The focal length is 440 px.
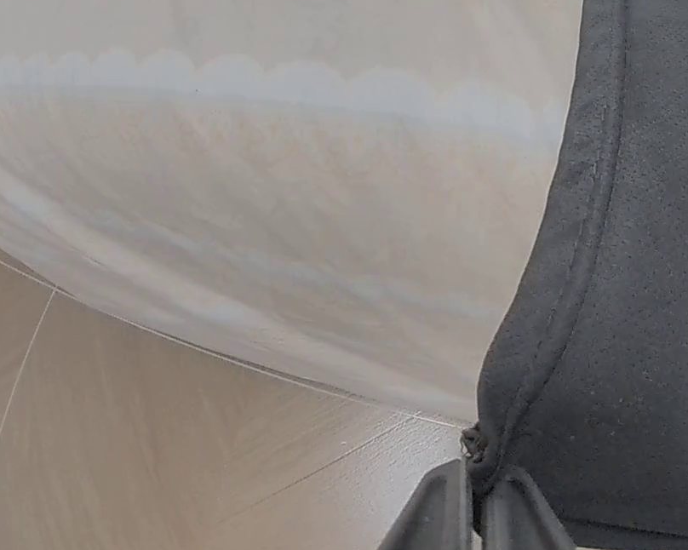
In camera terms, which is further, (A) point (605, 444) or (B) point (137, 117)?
(B) point (137, 117)

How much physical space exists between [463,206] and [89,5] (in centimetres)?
19.9

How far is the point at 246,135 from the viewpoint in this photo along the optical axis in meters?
0.141

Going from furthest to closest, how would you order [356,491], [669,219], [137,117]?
1. [356,491]
2. [137,117]
3. [669,219]

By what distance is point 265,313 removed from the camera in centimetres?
24.0

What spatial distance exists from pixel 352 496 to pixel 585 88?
0.482 metres

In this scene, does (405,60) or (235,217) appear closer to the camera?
(405,60)

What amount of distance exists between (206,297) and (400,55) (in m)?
0.176

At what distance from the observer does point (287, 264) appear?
0.595ft

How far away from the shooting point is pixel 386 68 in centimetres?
12.6

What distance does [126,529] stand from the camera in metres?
0.638

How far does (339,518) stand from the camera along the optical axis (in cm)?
47.3

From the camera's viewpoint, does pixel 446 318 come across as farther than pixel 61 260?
No

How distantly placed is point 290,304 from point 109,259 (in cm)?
12.4

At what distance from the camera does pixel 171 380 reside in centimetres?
66.8

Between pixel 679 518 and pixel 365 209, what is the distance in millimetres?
137

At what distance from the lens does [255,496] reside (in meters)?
0.502

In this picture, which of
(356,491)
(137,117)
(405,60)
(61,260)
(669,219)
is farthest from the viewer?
(356,491)

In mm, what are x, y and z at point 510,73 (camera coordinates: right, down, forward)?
(46, -59, 115)

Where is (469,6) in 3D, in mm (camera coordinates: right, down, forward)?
(37, -89, 127)

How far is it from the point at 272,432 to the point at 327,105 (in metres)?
0.467

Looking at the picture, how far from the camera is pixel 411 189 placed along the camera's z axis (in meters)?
0.128

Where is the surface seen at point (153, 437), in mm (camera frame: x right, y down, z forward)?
(-299, 244, 666)
